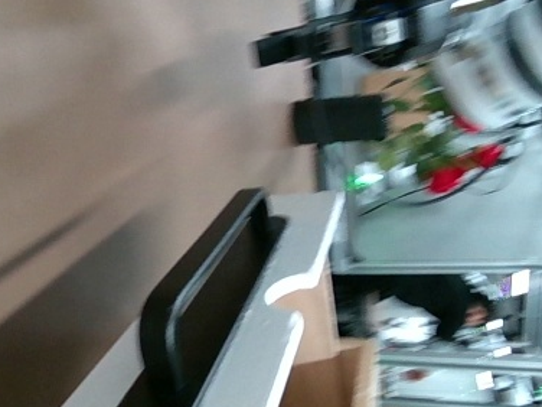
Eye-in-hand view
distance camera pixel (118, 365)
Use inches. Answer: About 9 inches from the camera.
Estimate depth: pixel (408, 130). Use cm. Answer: Estimated at 122 centimeters.
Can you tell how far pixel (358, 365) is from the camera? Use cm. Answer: Maybe 44 centimeters.
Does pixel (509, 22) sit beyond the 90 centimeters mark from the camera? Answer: nope
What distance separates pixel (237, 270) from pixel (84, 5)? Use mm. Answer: Roughly 267 millimeters.
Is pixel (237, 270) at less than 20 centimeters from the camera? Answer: nope
